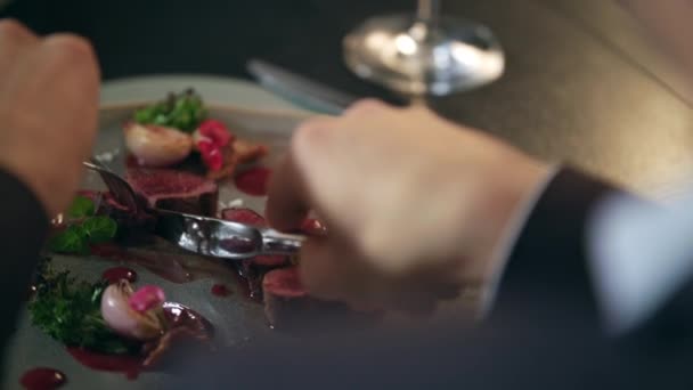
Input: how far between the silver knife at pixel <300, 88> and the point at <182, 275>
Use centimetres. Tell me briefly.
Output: Estimated: 23.1 cm.
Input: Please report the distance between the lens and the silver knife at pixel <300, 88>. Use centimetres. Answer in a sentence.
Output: The silver knife at pixel <300, 88> sits about 82.0 cm away.
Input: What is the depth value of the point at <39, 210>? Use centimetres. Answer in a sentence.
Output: It's 50.1 cm away.
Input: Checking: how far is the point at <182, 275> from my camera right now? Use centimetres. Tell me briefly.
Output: Roughly 62.2 cm.
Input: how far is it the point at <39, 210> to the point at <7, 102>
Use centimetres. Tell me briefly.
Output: Just about 5.2 cm.
